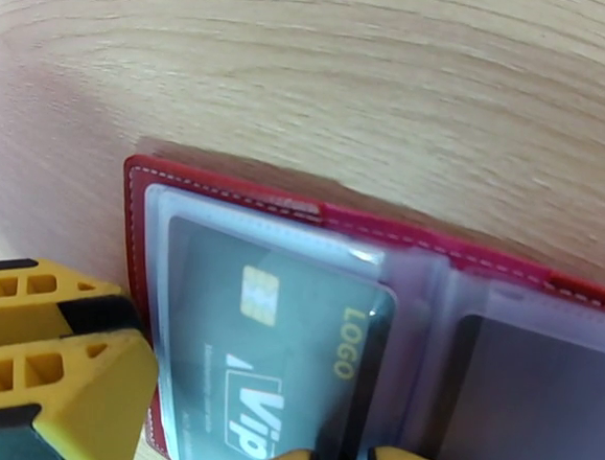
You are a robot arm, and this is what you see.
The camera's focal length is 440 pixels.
camera depth of the point at (259, 439) (inches)	4.1
the VIP card near (259, 368) vs the wooden table near (374, 54) depth delta (inches)	0.8
spatial distance the point at (481, 79) to the wooden table near (374, 54) (inches)	0.8
